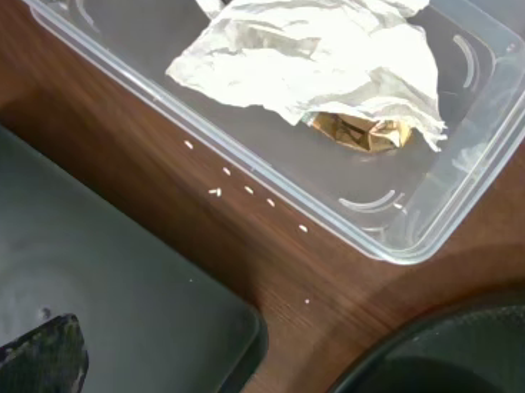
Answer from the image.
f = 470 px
In this photo, the way the shallow black tray at pixel (43, 272) must go, left or right, to reach the gold wrapper scrap at pixel (359, 130) is right.
For the shallow black tray at pixel (43, 272) versus the gold wrapper scrap at pixel (359, 130) in the camera frame, the vertical direction is down.
